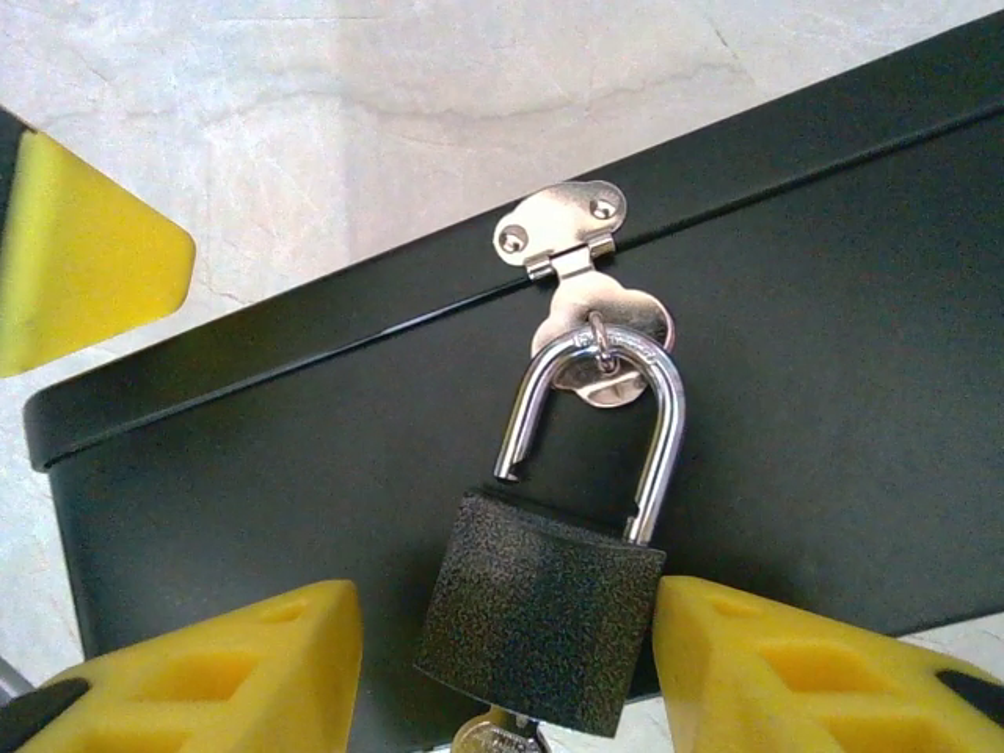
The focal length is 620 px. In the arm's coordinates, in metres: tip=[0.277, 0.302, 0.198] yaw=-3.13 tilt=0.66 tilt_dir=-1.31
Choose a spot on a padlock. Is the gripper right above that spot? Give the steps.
Padlock: pixel (538, 618)
Spot straight below the gripper: (505, 610)
Error right in the image ≈ 0.005 m
Error up in the image ≈ -0.001 m
Image right, in the arm's axes = (cos(yaw), sin(yaw)) = (cos(-3.13), sin(-3.13)) = (-1.000, -0.012)
Image up, in the arm's axes = (-sin(yaw), cos(yaw)) = (0.012, -1.000)
Move = error right × image right + error up × image up = 0.005 × (-1.000, -0.012) + (-0.001) × (0.012, -1.000) = (-0.005, 0.001) m
Goal = tip + move = (0.277, 0.302) + (-0.005, 0.001) = (0.272, 0.303) m
Length of the move = √((-0.005)² + 0.001²) = 0.005 m
Lined up (within 0.02 m)? 0.005 < 0.02, so yes
